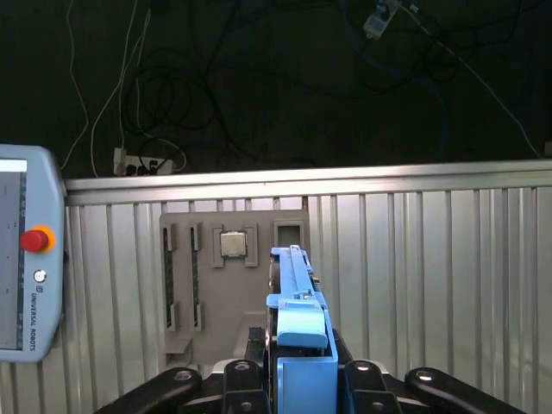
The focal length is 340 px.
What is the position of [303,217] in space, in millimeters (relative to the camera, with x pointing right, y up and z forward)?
(38, -9, 474)

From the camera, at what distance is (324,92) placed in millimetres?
1308

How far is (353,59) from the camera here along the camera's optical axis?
51.16 inches

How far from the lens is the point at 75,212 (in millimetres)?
486

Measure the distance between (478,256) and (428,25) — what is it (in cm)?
115.6

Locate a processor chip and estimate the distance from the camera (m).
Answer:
(233, 245), 0.464 m

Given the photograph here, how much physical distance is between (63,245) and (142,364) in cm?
20.4

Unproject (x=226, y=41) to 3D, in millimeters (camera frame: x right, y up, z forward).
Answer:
(-191, 655, 1309)

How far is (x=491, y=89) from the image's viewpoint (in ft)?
4.255

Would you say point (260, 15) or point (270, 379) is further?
point (260, 15)

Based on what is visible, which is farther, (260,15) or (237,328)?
(260,15)

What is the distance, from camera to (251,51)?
1.307 meters

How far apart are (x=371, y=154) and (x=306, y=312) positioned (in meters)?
1.267

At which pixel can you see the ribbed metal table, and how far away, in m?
(432, 259), 0.479 m

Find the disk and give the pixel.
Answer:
(274, 278)

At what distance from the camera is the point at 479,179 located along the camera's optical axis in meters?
0.472

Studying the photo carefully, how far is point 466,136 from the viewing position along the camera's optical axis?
4.287 feet

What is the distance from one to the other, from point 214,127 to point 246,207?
92.0cm

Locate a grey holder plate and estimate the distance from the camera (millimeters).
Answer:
(203, 293), 481 millimeters

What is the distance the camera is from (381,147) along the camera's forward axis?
1314 mm

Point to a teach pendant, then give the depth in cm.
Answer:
(26, 259), 45.5 cm
